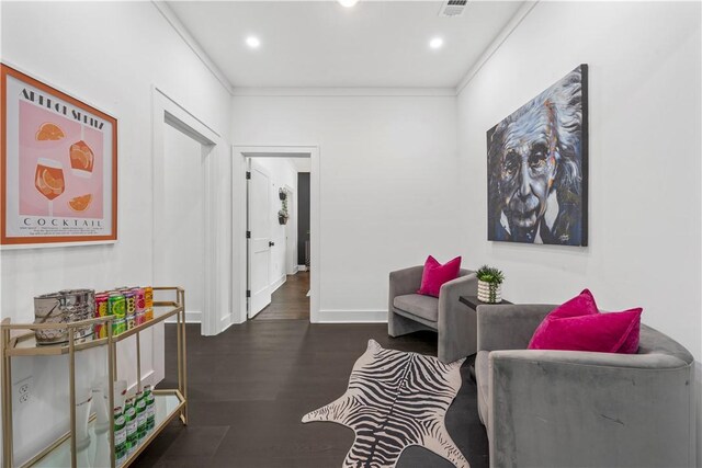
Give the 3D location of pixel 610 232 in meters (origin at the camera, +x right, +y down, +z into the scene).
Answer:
(1.37, -0.01, 1.55)

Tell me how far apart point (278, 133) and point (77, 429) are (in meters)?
3.09

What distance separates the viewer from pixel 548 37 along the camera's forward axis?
79.5 inches

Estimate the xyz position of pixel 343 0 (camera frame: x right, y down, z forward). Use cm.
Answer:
(-5, -171, 216)

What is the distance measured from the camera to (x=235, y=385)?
218cm

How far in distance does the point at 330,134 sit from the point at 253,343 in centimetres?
251

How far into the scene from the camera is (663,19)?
127 centimetres

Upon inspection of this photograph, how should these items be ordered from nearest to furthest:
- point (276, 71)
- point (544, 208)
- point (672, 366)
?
point (672, 366), point (544, 208), point (276, 71)

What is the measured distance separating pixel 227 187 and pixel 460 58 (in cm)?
288

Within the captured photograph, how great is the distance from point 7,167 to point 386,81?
3.25 metres

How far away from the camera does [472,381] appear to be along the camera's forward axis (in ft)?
7.20

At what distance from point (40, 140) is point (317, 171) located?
2.49 meters

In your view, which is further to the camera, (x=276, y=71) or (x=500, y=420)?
(x=276, y=71)

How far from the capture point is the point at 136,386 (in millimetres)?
1941

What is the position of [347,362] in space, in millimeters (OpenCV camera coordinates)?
(-33, 1103, 2529)

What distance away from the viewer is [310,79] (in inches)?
133

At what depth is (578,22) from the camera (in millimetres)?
1756

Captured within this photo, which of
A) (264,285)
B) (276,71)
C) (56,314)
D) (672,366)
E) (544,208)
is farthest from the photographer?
(264,285)

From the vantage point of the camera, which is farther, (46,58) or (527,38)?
(527,38)

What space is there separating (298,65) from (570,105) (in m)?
2.49

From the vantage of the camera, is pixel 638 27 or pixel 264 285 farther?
pixel 264 285

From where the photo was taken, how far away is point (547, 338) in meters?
1.24

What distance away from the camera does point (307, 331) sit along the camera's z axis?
3301mm
